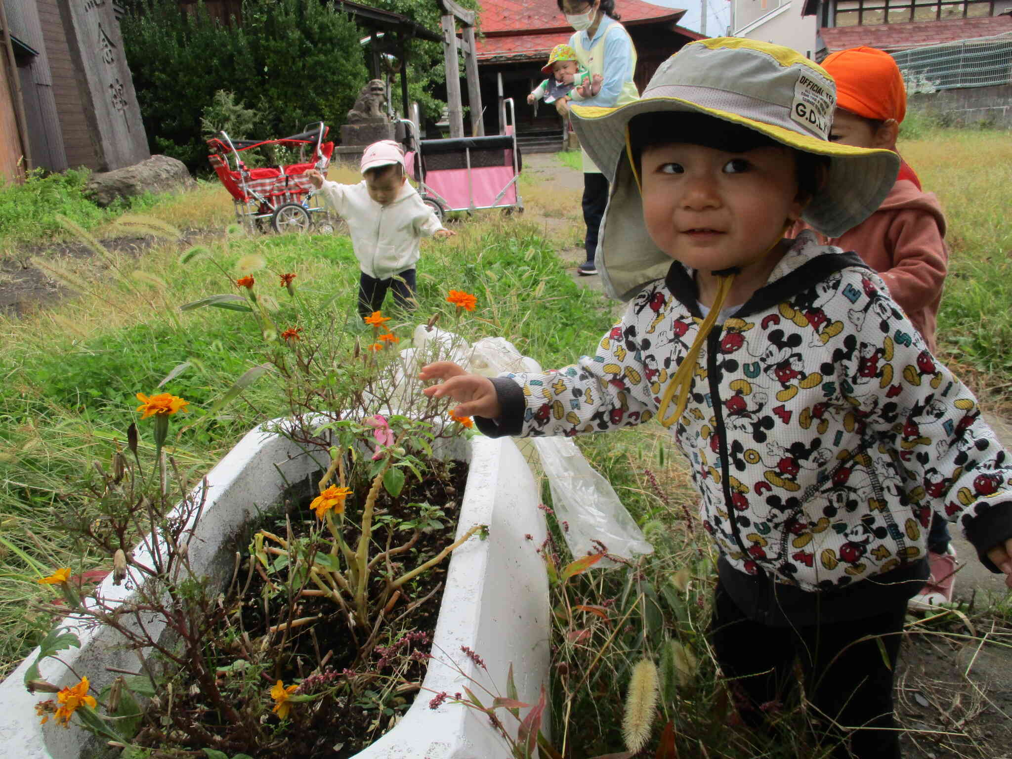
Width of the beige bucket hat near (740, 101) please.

0.27 m

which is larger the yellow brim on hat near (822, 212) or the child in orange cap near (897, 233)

the child in orange cap

